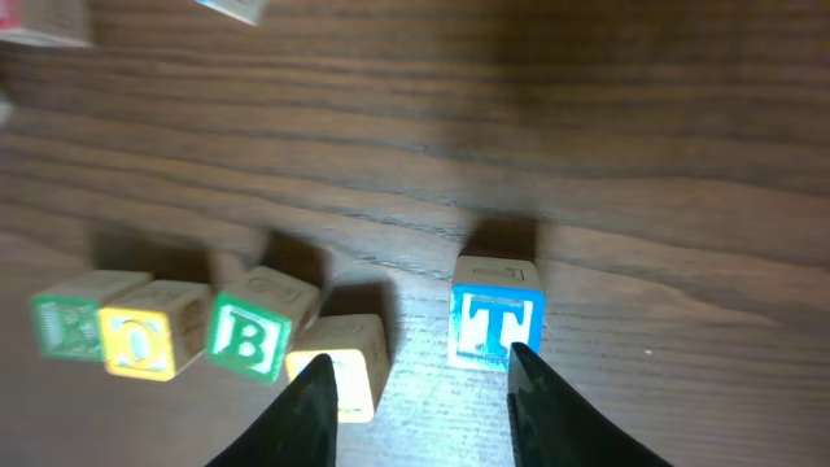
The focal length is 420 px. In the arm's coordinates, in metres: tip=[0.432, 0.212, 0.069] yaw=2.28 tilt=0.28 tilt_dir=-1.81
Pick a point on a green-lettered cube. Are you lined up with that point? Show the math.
Green-lettered cube: at (263, 306)
Spot straight below the gripper: (443, 281)
Gap right in the picture ≈ -0.063 m
Gap up in the picture ≈ -0.005 m
Picture right, in the arm's axes = (cos(yaw), sin(yaw)) = (cos(2.28), sin(2.28)) = (-0.651, 0.759)
Picture up, in the arm's axes = (-sin(yaw), cos(yaw)) = (-0.759, -0.651)
Move = gap right * picture right + gap up * picture up = -0.063 * (-0.651, 0.759) + (-0.005) * (-0.759, -0.651) = (0.045, -0.045) m
New position = tip + move = (0.432, 0.212) + (0.045, -0.045) = (0.477, 0.167) m
Distance to move = sqrt(0.045^2 + (-0.045)^2) = 0.064 m
Lined up (within 0.02 m)? 0.064 >= 0.02, so no
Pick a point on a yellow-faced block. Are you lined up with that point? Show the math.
Yellow-faced block: at (153, 322)
Spot straight below the gripper: (443, 281)
Gap right in the picture ≈ -0.109 m
Gap up in the picture ≈ -0.015 m
Picture right, in the arm's axes = (cos(yaw), sin(yaw)) = (cos(2.28), sin(2.28)) = (-0.651, 0.759)
Picture up, in the arm's axes = (-sin(yaw), cos(yaw)) = (-0.759, -0.651)
Move = gap right * picture right + gap up * picture up = -0.109 * (-0.651, 0.759) + (-0.015) * (-0.759, -0.651) = (0.082, -0.073) m
New position = tip + move = (0.432, 0.212) + (0.082, -0.073) = (0.514, 0.139) m
Distance to move = sqrt(0.082^2 + (-0.073)^2) = 0.110 m
Lined up (within 0.02 m)? 0.110 >= 0.02, so no
